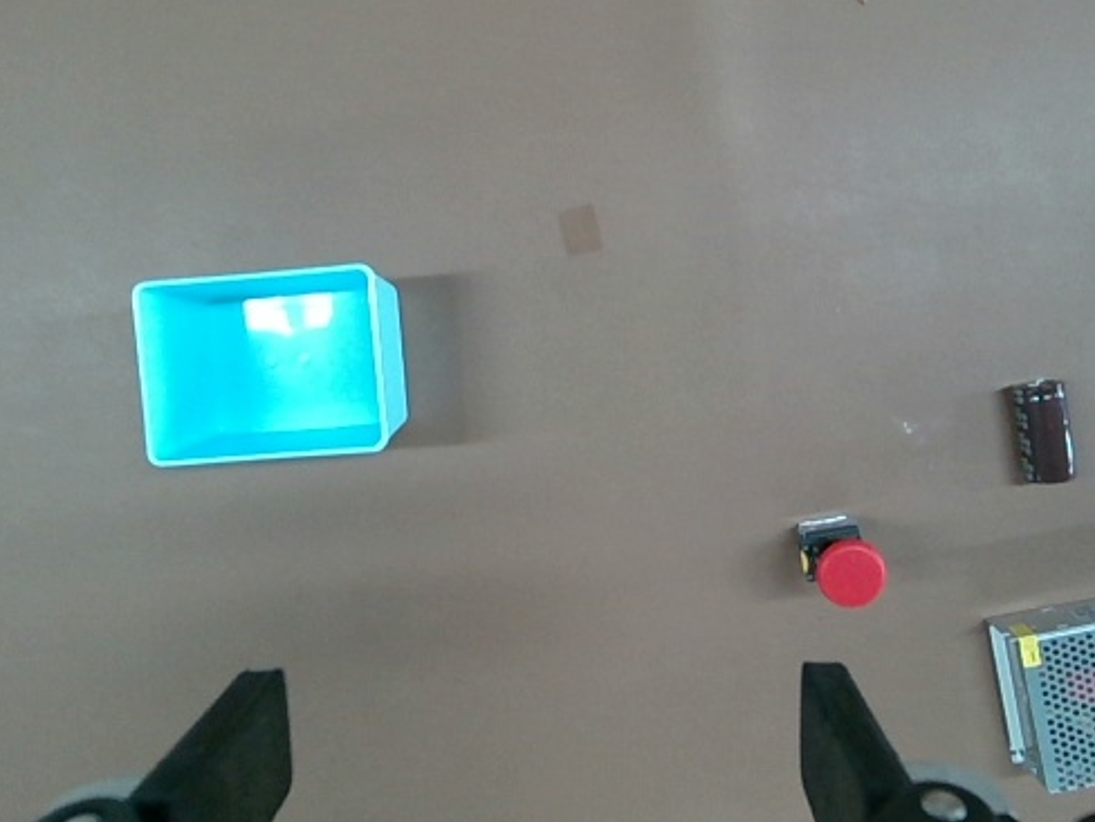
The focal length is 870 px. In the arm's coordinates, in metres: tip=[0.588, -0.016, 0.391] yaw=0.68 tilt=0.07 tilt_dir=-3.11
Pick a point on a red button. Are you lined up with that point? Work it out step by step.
Red button: at (849, 567)
Going straight down, the gripper lands at: (624, 425)
Error right in the picture: about 0.127 m
Error up in the picture: about -0.073 m
Picture right, in the arm's axes = (cos(yaw), sin(yaw)) = (cos(0.68), sin(0.68)) = (0.778, 0.629)
Picture up, in the arm's axes = (-sin(yaw), cos(yaw)) = (-0.629, 0.778)
Move = error right * picture right + error up * picture up = 0.127 * (0.778, 0.629) + (-0.073) * (-0.629, 0.778) = (0.145, 0.023) m
New position = tip + move = (0.588, -0.016) + (0.145, 0.023) = (0.733, 0.007) m
Length of the move = sqrt(0.145^2 + 0.023^2) = 0.147 m
Lined up (within 0.02 m)? 0.147 >= 0.02, so no
